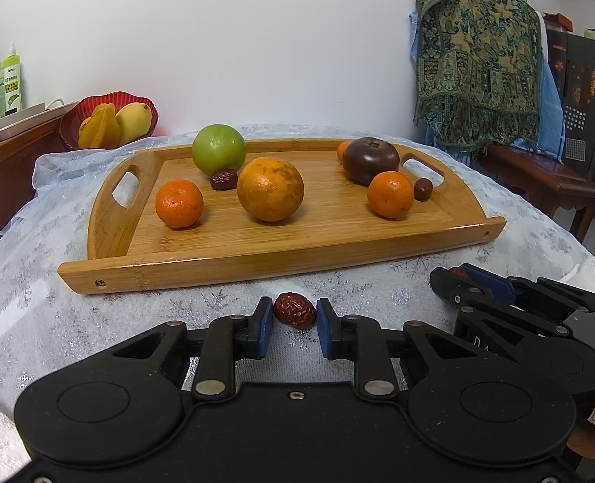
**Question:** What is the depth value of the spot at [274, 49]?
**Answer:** 59.8 cm

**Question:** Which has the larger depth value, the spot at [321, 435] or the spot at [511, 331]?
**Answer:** The spot at [511, 331]

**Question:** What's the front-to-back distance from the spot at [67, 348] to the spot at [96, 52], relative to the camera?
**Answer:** 33.3 cm

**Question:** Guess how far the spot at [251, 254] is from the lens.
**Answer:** 17.6 cm

